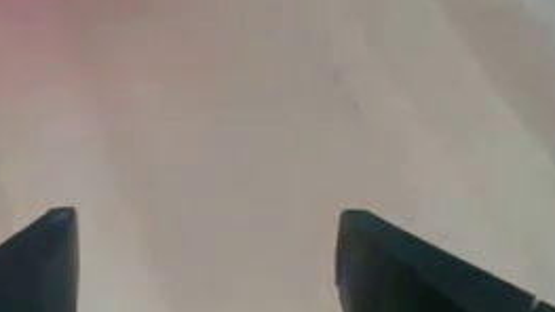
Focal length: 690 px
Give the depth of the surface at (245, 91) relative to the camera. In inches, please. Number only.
12.4
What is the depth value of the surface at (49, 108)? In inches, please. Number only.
11.3
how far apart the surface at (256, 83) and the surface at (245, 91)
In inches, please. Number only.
0.3
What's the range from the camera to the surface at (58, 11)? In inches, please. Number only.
12.5
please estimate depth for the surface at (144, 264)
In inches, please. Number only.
10.3
